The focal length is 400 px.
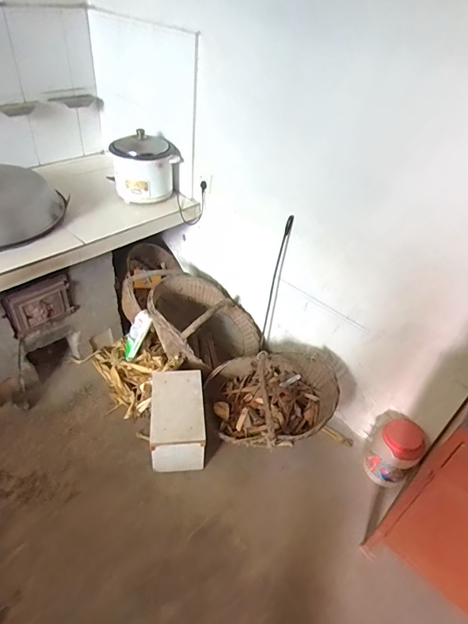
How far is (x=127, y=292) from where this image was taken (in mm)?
2187

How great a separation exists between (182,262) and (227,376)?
828mm

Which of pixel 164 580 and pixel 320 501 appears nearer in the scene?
pixel 164 580

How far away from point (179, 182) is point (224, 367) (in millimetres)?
944

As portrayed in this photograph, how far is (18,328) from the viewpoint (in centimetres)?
174.2

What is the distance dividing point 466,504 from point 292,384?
84.9 centimetres

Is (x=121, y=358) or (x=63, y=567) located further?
(x=121, y=358)

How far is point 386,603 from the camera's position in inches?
52.84

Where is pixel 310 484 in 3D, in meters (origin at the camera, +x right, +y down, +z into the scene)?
(0.314, 0.708, 1.634)

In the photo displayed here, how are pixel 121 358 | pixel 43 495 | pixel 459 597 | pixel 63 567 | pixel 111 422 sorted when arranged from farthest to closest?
pixel 121 358
pixel 111 422
pixel 43 495
pixel 63 567
pixel 459 597

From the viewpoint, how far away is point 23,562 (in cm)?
141.3

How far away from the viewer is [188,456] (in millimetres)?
1561

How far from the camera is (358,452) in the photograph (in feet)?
5.79

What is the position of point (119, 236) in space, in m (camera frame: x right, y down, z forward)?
(-0.511, -0.339, 1.777)

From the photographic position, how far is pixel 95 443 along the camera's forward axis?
5.845ft

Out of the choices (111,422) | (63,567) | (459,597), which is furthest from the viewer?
(111,422)

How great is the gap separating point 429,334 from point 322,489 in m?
0.76

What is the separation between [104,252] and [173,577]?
1300 millimetres

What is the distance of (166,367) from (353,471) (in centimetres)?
95.4

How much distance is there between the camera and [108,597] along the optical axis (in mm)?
1343

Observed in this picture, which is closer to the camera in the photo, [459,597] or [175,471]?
[459,597]

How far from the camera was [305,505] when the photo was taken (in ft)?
5.17

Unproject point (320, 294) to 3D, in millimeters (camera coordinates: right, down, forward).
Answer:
(376, -77, 1718)
